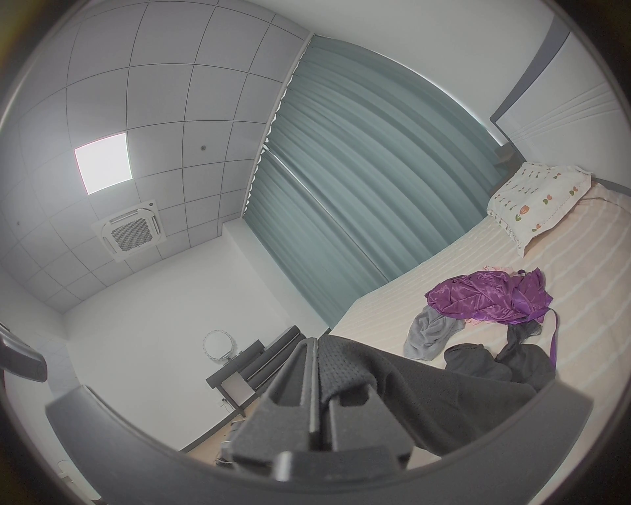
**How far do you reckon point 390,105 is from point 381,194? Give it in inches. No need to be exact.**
34 in

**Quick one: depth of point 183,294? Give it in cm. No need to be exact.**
Its depth is about 250 cm.

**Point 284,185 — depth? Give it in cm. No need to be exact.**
I'd estimate 233 cm.

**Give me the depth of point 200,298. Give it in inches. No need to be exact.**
Approximately 102 in.

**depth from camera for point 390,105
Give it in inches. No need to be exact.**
45 in.

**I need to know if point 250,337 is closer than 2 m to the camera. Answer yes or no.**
No

